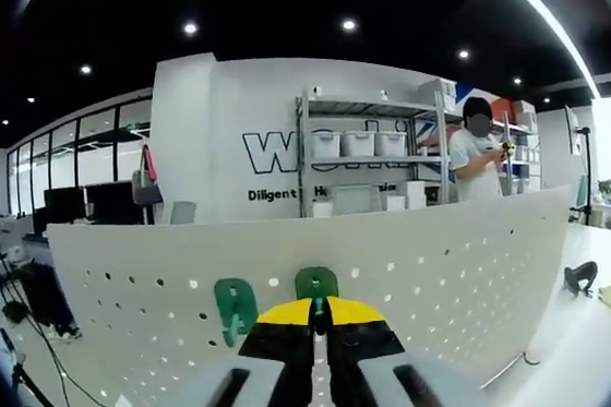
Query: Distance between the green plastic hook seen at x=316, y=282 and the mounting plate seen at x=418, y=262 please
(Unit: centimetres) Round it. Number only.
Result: 8
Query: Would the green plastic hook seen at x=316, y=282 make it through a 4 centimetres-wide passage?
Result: yes
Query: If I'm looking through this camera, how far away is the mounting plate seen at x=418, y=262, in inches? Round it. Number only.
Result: 6
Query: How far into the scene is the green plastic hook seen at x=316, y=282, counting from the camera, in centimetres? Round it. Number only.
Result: 12
